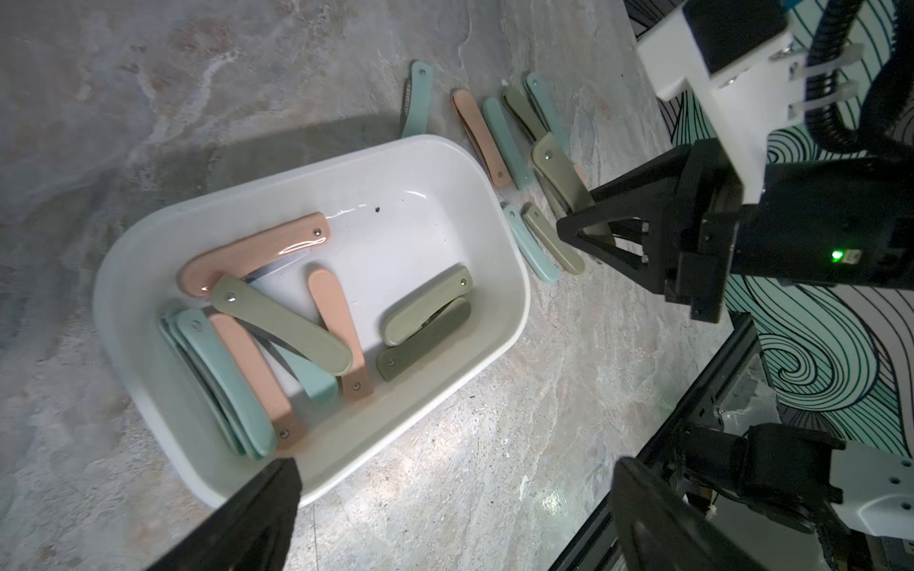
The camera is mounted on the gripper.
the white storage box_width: 164 mm
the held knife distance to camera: 242 mm
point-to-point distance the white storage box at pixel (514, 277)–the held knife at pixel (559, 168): 86 mm
